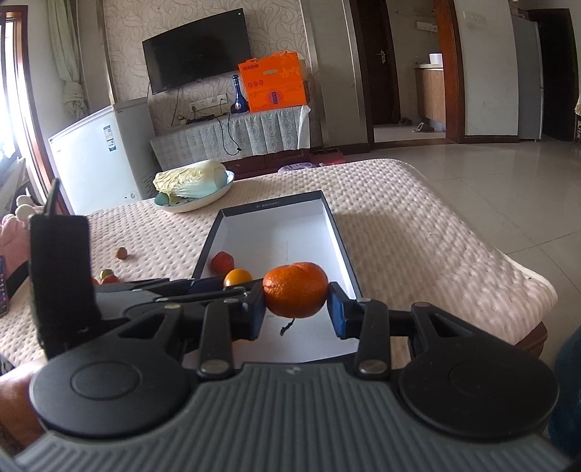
* **the dark television @ (197, 47) depth (from camera):** 1.74 metres
* **nearest pick (the orange carton @ (273, 85), the tangerine @ (295, 289)):** the tangerine
* **the point at (117, 169) observed depth:** 1.67 metres
* **spatial distance the point at (429, 108) to the tangerine @ (295, 289):** 3.47 metres
* **lens-to-point at (208, 33) distance:** 1.69 metres
* **farthest of the point at (508, 273) and the point at (387, 115):** the point at (387, 115)
